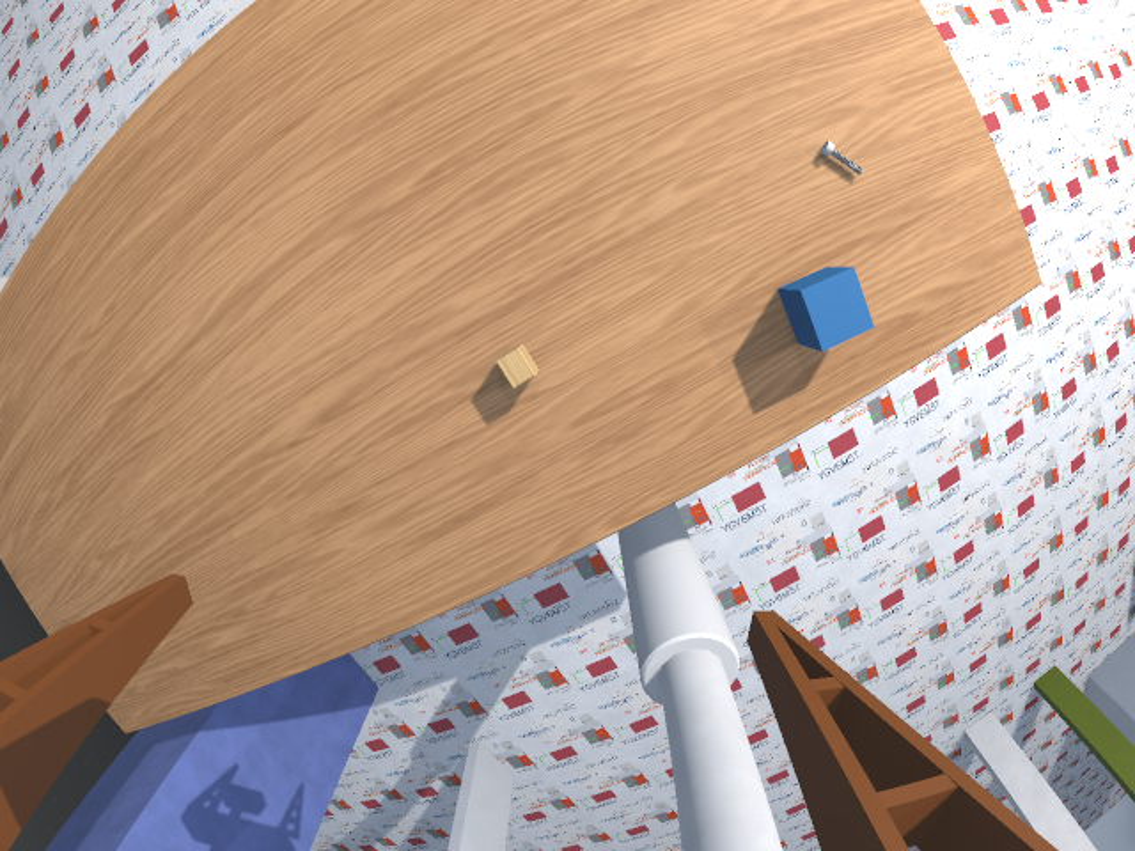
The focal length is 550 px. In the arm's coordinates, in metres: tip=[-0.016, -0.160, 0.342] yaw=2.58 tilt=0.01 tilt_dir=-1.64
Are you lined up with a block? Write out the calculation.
Block: at (516, 366)
Going straight down, the gripper lands at: (544, 355)
Gap right in the picture ≈ -0.017 m
Gap up in the picture ≈ -0.003 m
Picture right, in the arm's axes = (cos(yaw), sin(yaw)) = (cos(2.58), sin(2.58)) = (-0.846, 0.533)
Picture up, in the arm's axes = (-sin(yaw), cos(yaw)) = (-0.533, -0.846)
Move = gap right * picture right + gap up * picture up = -0.017 * (-0.846, 0.533) + (-0.003) * (-0.533, -0.846) = (0.016, -0.007) m
New position = tip + move = (-0.016, -0.160) + (0.016, -0.007) = (0.000, -0.167) m
Length of the move = sqrt(0.016^2 + (-0.007)^2) = 0.017 m
Lined up (within 0.02 m)? 0.017 < 0.02, so yes
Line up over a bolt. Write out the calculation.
Bolt: at (839, 156)
Going straight down, the gripper lands at: (544, 355)
Gap right in the picture ≈ 0.215 m
Gap up in the picture ≈ 0.163 m
Picture right, in the arm's axes = (cos(yaw), sin(yaw)) = (cos(2.58), sin(2.58)) = (-0.846, 0.533)
Picture up, in the arm's axes = (-sin(yaw), cos(yaw)) = (-0.533, -0.846)
Move = gap right * picture right + gap up * picture up = 0.215 * (-0.846, 0.533) + 0.163 * (-0.533, -0.846) = (-0.269, -0.023) m
New position = tip + move = (-0.016, -0.160) + (-0.269, -0.023) = (-0.285, -0.183) m
Length of the move = sqrt((-0.269)^2 + (-0.023)^2) = 0.270 m
Lined up before the move (within 0.02 m)? 0.270 >= 0.02, so no
